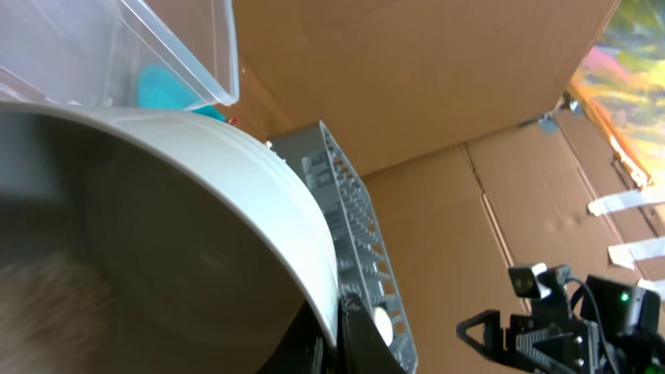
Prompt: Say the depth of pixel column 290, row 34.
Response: approx. 61.5 centimeters

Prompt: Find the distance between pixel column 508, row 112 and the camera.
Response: approx. 103.5 centimeters

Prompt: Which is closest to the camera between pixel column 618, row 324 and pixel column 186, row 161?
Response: pixel column 186, row 161

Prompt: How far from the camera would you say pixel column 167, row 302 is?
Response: approx. 13.7 centimeters

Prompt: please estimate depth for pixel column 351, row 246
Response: approx. 52.6 centimeters

